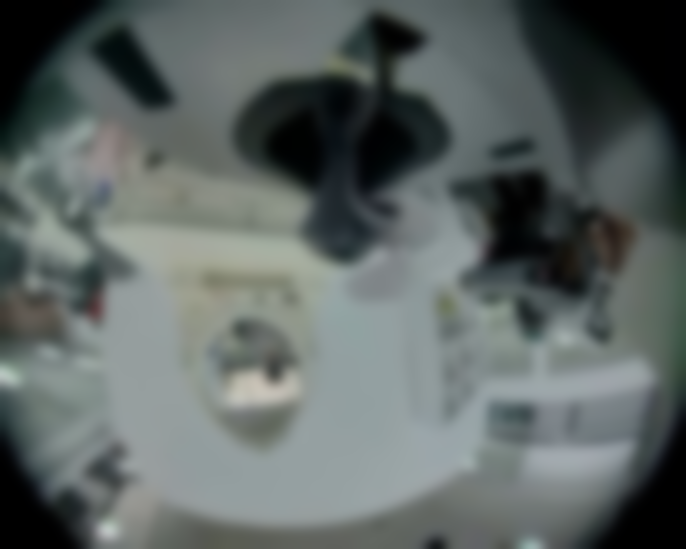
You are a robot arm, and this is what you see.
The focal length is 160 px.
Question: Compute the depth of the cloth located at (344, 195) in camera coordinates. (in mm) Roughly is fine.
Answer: 87

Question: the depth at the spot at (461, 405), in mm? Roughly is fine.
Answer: 926

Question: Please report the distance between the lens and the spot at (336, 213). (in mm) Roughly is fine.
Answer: 87

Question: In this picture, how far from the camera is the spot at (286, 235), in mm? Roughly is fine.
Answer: 425

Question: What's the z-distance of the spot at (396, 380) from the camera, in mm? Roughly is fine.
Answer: 1005

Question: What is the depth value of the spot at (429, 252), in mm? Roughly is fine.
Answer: 1036

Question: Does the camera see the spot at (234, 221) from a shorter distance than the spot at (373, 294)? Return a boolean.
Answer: true

